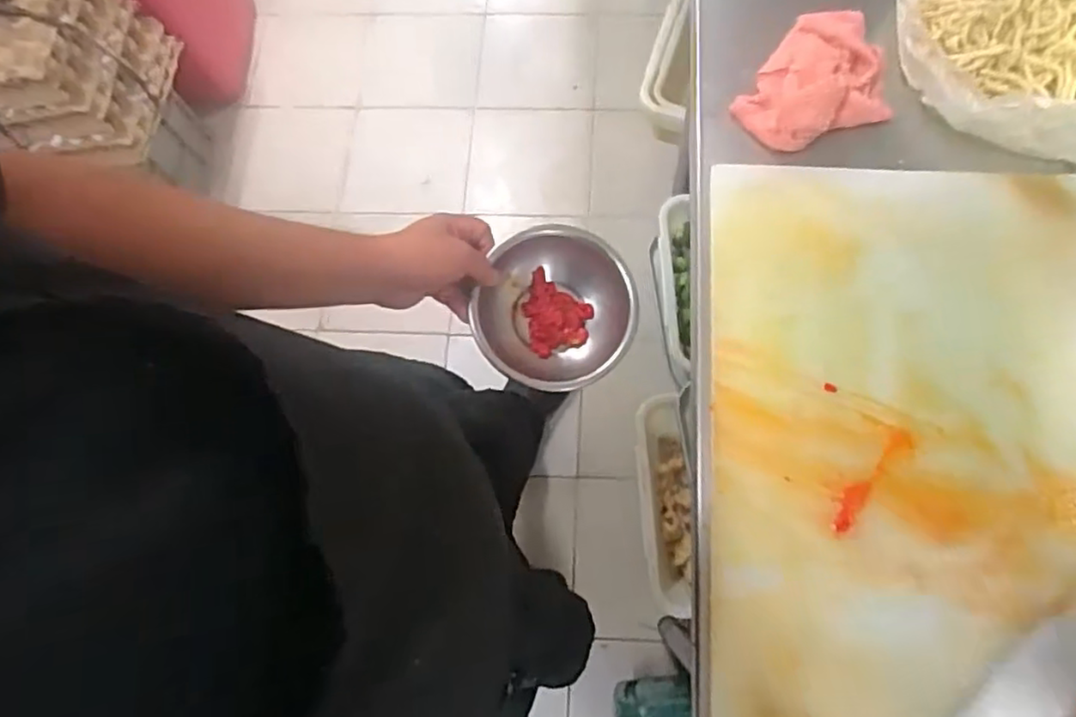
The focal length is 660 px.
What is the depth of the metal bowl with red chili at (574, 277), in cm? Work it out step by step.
Endpoints: (468, 308), (638, 308)
Real size ≈ 16.5 cm
Size in the image = 638 − 468 = 170 px
Distance = focal length × real size ÷ size in the image = 660 × 16.5 ÷ 170 = 64.1 cm
